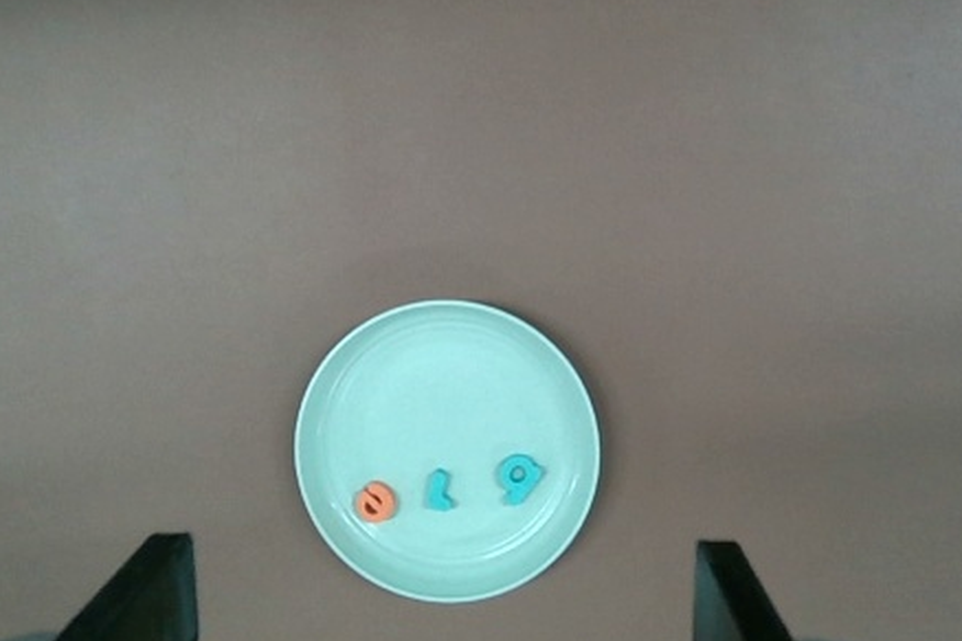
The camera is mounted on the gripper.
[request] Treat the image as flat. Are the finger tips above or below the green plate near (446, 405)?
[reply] Below.
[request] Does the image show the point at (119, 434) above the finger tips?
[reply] Yes.
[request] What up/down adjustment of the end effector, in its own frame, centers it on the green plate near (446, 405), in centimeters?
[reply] 9.1 cm down.
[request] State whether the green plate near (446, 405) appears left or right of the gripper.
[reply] Left.
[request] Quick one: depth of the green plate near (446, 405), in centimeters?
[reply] 57.1 cm.
